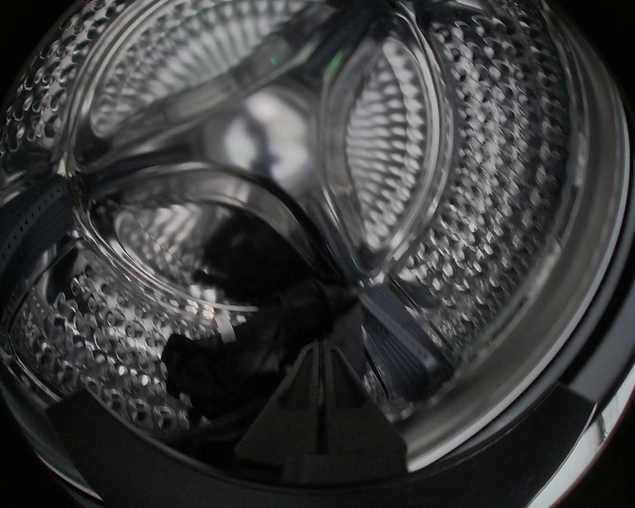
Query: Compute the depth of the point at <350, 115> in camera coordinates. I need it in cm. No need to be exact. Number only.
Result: 13
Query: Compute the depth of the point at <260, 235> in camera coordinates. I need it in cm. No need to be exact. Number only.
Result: 18
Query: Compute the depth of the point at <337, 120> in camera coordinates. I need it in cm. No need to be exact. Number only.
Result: 13
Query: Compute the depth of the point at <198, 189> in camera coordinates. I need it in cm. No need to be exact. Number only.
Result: 13
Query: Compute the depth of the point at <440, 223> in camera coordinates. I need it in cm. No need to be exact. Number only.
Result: 22
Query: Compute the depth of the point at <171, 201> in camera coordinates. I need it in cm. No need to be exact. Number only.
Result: 13
